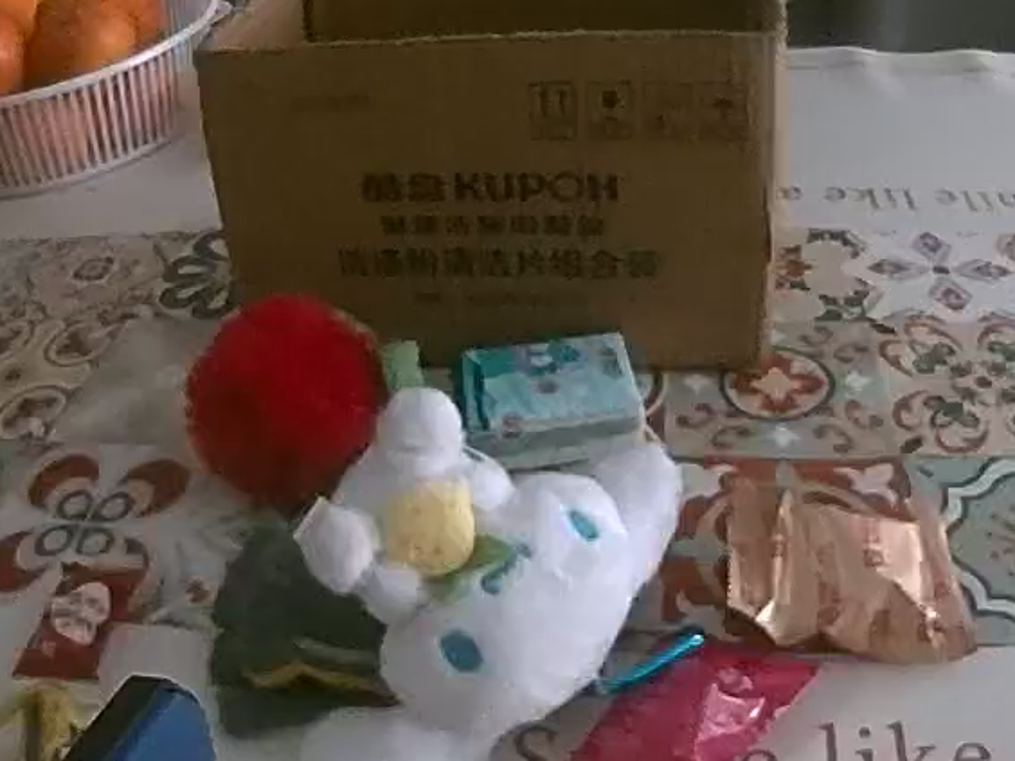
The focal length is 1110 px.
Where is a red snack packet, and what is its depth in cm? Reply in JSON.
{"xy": [661, 751], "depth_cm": 29.8}
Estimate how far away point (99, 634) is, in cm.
34.6
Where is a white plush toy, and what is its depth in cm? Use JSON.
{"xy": [501, 587], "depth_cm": 29.1}
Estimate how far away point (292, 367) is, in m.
0.385
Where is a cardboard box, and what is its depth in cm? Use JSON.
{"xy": [461, 150], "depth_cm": 42.0}
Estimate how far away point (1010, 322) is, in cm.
51.6
